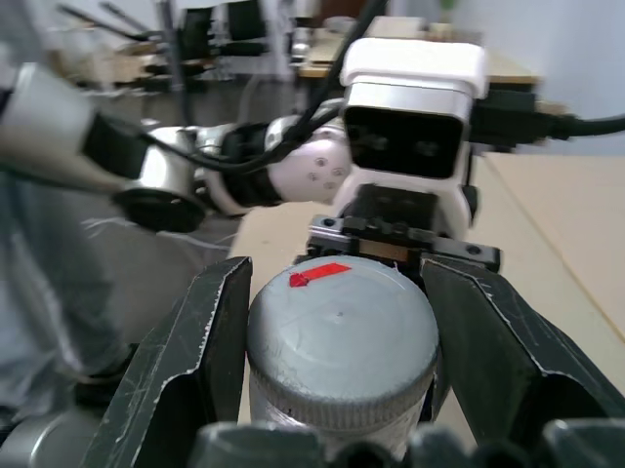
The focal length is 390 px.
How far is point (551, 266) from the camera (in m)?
0.419
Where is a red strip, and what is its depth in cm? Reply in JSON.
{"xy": [298, 280], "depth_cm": 10.0}
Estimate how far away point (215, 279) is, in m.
0.084
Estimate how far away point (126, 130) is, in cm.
26.8
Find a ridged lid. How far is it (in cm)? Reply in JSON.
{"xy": [344, 345], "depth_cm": 8.3}
